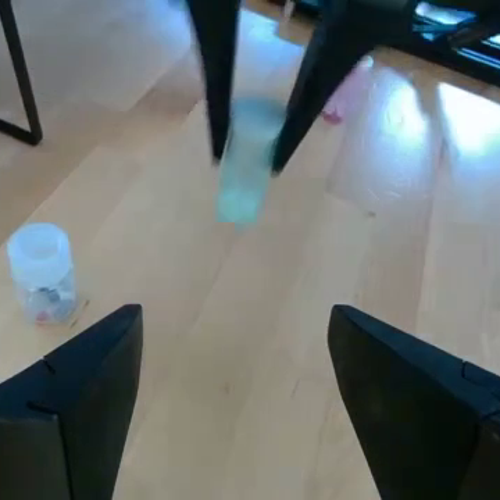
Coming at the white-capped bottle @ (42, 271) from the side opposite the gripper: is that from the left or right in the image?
left
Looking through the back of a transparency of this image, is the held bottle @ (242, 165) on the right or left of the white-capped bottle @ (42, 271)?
left
